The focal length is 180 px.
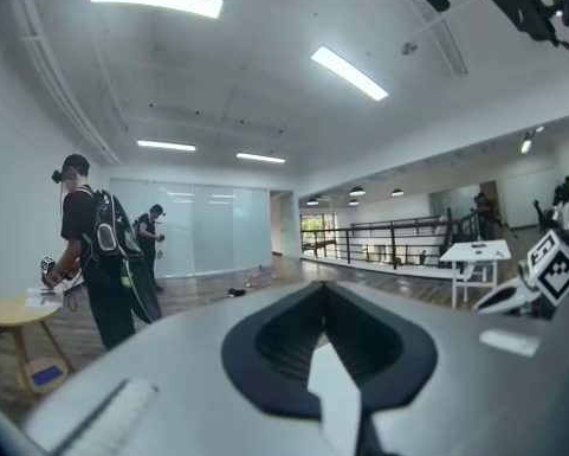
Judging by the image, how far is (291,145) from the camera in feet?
14.64

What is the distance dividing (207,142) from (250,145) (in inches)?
44.29

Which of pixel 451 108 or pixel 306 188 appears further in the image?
pixel 306 188

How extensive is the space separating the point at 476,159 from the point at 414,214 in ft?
6.58

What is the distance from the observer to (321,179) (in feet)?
15.01

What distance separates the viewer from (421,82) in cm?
188.1

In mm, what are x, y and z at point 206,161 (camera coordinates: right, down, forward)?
(-2048, -1631, 4364)

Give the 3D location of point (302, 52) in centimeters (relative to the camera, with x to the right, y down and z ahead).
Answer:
(13.9, -241.8, 181.3)

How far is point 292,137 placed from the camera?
4.36 metres

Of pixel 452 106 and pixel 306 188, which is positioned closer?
pixel 452 106

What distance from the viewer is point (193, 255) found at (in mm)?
4220

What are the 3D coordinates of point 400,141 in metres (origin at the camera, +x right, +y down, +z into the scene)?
(2.038, -1.516, 2.538)

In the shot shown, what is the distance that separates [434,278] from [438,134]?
7.885ft

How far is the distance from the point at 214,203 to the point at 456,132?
203.63 inches

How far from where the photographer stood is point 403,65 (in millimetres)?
1668

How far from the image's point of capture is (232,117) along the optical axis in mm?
3498

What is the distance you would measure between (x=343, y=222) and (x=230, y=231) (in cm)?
309.2

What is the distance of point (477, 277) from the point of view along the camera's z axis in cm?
175.2

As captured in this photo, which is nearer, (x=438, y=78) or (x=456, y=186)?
(x=438, y=78)

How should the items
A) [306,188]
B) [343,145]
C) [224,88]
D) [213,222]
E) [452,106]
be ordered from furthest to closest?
[306,188] > [213,222] > [343,145] > [224,88] > [452,106]

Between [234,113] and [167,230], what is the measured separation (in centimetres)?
299.0

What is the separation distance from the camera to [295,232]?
17.687 ft

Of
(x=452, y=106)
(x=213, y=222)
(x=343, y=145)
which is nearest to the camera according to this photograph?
(x=452, y=106)
